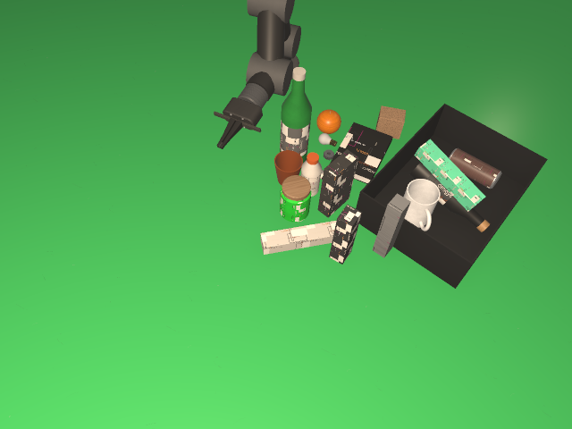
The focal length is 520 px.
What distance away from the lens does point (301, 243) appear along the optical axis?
1265 mm

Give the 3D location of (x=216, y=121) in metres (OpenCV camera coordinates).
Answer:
(-0.201, -0.268, 1.514)

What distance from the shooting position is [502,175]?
143.7 centimetres

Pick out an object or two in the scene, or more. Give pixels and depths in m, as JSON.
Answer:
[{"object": "book", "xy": [365, 148], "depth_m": 1.448}]

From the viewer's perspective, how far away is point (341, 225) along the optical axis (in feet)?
3.750

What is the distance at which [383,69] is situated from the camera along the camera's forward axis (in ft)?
5.487

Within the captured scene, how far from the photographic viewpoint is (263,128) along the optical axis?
150.7 cm

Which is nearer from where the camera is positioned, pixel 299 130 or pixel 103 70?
pixel 299 130

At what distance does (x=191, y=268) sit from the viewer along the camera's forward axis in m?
1.242

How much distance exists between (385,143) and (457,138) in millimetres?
202

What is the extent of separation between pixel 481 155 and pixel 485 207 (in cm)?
16.5

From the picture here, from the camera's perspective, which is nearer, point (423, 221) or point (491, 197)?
point (423, 221)

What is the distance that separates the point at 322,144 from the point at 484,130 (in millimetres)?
437

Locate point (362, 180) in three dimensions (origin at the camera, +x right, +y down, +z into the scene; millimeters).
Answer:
(206, -90, 1408)

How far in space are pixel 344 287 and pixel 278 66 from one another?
58.3 cm

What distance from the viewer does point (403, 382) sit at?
43.58 inches

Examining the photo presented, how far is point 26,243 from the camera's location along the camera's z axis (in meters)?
1.263
